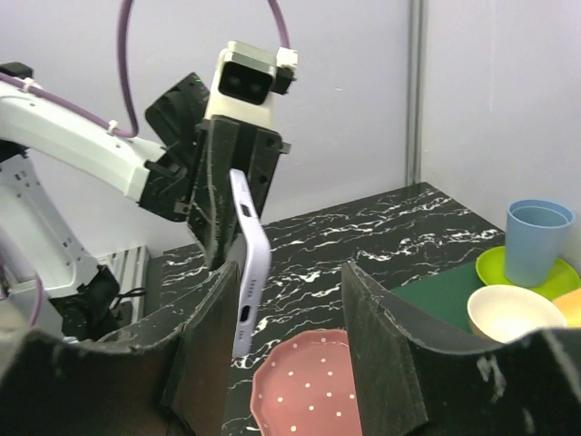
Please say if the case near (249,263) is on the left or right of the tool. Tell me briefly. Going by the photo, left.
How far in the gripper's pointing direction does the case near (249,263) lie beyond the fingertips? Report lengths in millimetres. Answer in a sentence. I'd say 15mm.
